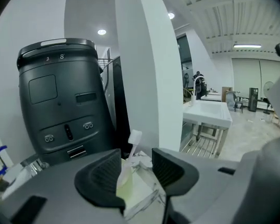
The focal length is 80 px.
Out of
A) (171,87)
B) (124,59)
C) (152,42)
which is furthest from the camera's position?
(124,59)

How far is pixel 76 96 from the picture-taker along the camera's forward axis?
0.351m

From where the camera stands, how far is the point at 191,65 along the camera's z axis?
4.492 meters

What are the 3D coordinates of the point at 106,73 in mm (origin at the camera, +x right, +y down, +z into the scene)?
(-368, -427, 774)

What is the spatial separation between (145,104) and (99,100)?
1.057 feet

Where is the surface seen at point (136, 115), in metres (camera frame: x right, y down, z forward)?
(-0.019, 0.020, 0.378)

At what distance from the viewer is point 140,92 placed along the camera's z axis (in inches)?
12.27

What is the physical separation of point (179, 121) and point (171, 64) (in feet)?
0.883

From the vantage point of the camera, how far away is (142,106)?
1.061 ft

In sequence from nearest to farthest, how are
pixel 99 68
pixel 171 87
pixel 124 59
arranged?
1. pixel 171 87
2. pixel 124 59
3. pixel 99 68

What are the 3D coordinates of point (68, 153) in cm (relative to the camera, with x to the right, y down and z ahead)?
(-41.0, 24.0, 32.3)

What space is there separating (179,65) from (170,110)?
22.1cm

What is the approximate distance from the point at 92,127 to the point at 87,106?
0.131m

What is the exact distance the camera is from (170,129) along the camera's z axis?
1.094 feet

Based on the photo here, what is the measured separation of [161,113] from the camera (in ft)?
0.912

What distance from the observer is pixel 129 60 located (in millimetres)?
315

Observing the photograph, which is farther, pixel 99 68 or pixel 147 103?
pixel 99 68

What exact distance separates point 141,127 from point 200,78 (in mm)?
4805

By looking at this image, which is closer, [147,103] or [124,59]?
[147,103]

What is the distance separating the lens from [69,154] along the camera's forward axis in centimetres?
32.8

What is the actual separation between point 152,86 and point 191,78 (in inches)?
238.18

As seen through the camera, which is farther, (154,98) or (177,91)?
(177,91)

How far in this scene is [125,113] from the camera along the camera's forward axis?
0.698 metres
